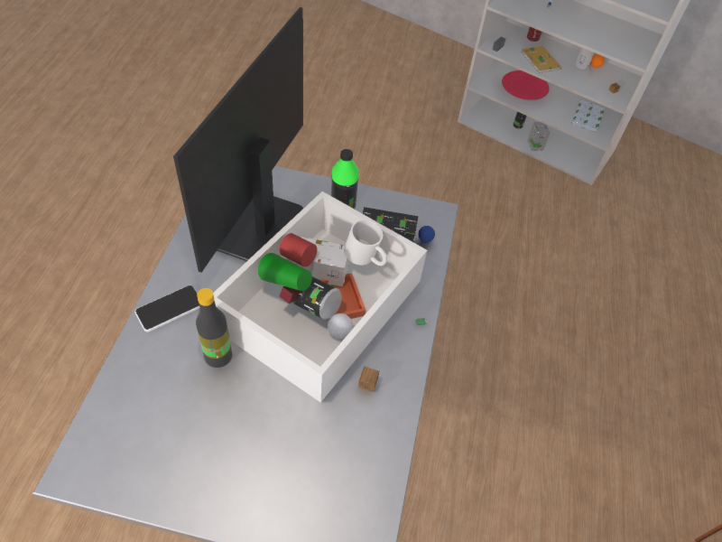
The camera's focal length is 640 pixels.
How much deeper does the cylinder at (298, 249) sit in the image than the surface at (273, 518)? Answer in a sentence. Along the optical axis, the cylinder at (298, 249) is offset behind the surface at (273, 518) by 0.22 meters.
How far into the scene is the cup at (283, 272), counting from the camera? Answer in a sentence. The cup at (283, 272) has a depth from the camera of 1.36 meters.
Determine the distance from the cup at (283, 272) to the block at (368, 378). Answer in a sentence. From the cup at (283, 272) to the block at (368, 378) it is 0.29 meters.
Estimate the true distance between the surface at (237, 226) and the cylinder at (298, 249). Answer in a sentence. The cylinder at (298, 249) lies at a distance from the surface at (237, 226) of about 0.27 meters.
